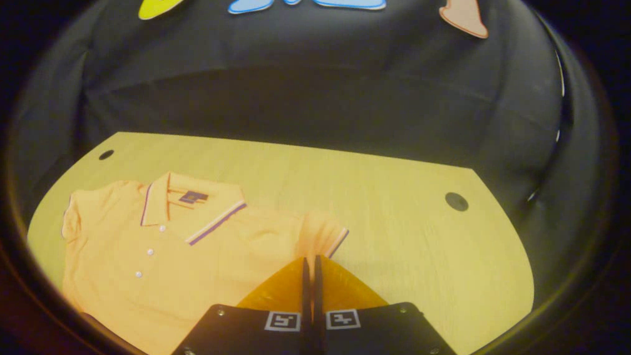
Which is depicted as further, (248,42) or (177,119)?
(177,119)

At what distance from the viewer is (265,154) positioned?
1.270 ft

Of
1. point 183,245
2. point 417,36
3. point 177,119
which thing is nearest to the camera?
point 183,245

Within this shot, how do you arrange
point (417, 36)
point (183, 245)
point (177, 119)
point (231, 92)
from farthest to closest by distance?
point (177, 119)
point (231, 92)
point (417, 36)
point (183, 245)

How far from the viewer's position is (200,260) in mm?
186

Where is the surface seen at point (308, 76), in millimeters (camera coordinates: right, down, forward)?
(-13, -221, 343)

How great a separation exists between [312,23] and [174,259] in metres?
0.486

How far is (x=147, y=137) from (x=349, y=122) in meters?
0.564

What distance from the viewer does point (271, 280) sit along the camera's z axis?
105 millimetres

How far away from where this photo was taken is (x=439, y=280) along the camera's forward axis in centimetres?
18.6

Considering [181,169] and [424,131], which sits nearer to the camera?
[181,169]

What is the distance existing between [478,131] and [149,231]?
0.692 meters

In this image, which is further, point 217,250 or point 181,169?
point 181,169

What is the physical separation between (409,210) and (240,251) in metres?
0.254

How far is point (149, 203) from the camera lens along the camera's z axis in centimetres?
23.2

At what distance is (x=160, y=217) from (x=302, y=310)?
10.23 inches

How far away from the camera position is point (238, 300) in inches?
6.05

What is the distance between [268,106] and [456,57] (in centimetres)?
43.6

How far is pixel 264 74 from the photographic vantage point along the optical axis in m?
0.345

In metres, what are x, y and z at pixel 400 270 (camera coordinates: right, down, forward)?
(0.104, 0.130, 0.205)

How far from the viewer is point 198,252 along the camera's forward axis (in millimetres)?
195

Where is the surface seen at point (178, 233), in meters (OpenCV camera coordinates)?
(-0.178, 0.085, 0.208)

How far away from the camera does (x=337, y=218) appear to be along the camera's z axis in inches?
10.68
